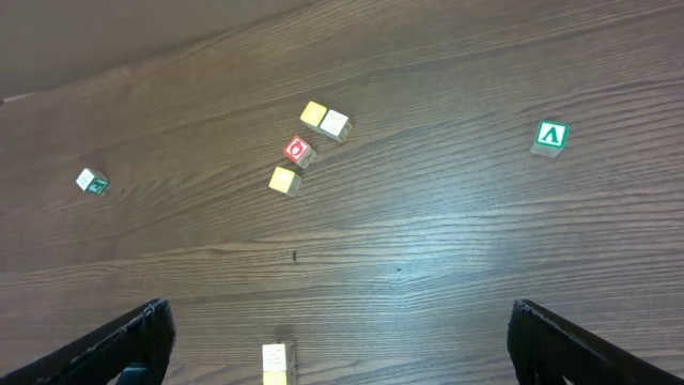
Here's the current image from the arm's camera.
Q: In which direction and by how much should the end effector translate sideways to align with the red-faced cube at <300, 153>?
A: Roughly 0.054 m left.
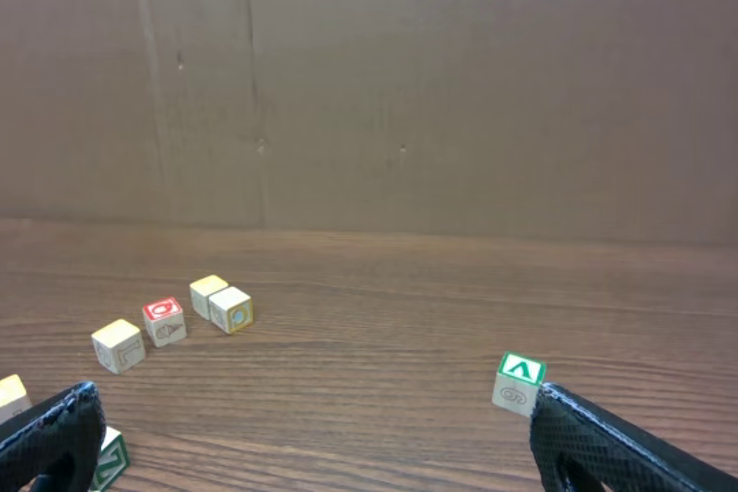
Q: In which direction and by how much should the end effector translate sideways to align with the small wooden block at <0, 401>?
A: Roughly 0.222 m left.
